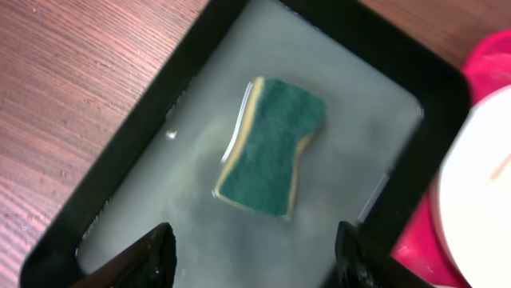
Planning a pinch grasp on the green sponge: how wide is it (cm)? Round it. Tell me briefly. It measures about 5 cm.
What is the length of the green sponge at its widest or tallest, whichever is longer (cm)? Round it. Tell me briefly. It measures roughly 9 cm.
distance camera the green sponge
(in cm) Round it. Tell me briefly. The green sponge sits about 17 cm away.
